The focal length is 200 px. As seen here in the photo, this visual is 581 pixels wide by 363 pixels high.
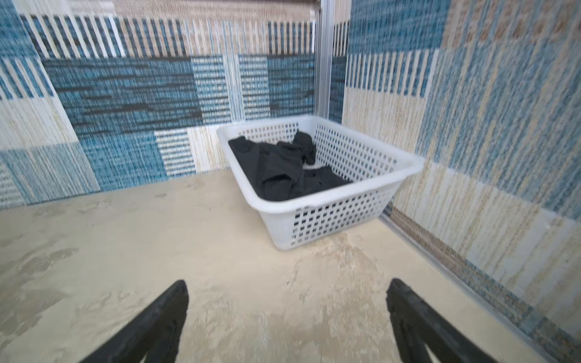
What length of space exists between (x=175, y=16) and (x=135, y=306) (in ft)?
1.571

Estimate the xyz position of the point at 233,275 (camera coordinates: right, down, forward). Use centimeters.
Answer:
(-7.0, 11.8, 26.9)

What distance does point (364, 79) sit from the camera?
1.345ft

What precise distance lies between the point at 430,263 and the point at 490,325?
0.079 metres

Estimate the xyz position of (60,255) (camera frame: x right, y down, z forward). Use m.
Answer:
(-0.339, 0.106, 0.305)

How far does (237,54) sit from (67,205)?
1.530 feet

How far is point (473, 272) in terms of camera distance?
0.884ft

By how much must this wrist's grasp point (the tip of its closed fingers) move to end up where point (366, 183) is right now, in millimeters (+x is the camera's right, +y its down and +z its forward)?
(100, -46, 161)

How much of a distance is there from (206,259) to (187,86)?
1.213ft

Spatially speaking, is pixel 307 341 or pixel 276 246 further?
pixel 276 246

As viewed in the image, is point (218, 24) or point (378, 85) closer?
point (378, 85)

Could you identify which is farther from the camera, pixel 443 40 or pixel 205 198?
pixel 205 198

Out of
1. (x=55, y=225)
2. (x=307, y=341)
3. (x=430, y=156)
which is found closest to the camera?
(x=307, y=341)

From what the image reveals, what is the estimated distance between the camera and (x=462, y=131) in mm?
263

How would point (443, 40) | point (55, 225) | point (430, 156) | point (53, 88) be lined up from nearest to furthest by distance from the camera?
point (443, 40) < point (430, 156) < point (55, 225) < point (53, 88)

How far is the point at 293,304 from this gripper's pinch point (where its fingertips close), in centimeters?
16.4

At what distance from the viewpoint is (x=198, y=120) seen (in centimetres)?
50.0

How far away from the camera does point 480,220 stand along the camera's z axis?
0.853 feet

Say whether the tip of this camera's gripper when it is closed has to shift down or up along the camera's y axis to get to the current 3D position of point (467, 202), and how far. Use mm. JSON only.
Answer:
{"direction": "up", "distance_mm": 22}

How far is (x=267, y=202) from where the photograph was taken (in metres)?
0.222

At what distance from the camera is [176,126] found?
48.8 cm

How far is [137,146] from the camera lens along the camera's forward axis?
18.71 inches

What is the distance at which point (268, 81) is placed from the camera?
52.1 centimetres

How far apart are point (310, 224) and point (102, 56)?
49.6 cm

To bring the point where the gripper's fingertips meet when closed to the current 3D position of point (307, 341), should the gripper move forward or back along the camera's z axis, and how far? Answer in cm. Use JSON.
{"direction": "forward", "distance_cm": 10.9}

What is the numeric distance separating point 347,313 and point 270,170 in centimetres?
22.8

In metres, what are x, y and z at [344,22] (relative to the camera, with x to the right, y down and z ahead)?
(0.124, -0.319, 0.440)
